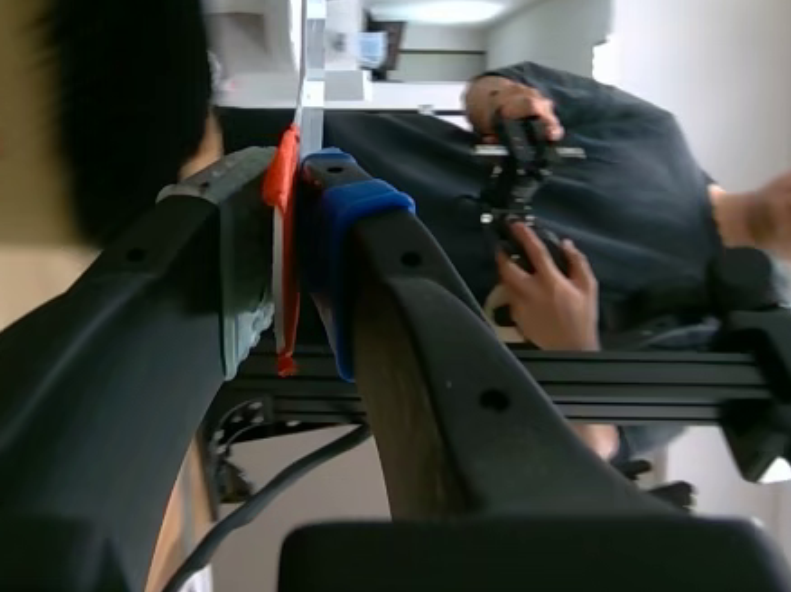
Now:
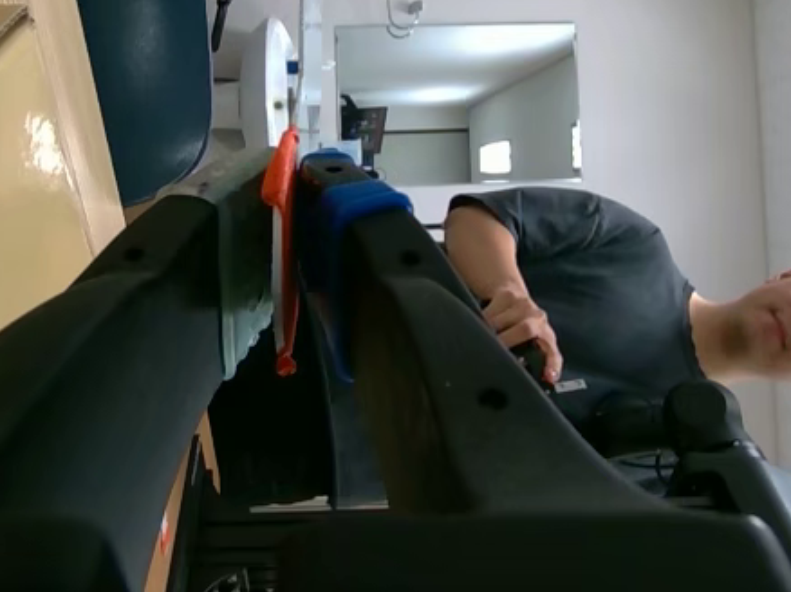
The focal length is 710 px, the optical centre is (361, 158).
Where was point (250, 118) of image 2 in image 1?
[273, 3]
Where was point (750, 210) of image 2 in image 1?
[781, 126]
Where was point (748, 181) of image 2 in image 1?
[782, 96]
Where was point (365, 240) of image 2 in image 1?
on the gripper
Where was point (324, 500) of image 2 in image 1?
hidden
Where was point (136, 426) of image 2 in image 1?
on the gripper
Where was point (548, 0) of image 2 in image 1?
out of view
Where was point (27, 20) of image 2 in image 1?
out of view
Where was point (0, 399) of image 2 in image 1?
on the gripper
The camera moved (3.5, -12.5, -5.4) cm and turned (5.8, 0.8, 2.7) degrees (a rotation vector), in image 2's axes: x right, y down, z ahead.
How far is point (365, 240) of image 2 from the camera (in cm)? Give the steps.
In image 1: it moves with the camera, so can't triangulate
Depth: about 9.5 cm
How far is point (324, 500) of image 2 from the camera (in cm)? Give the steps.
In image 1: hidden, so can't triangulate
Depth: about 95.6 cm
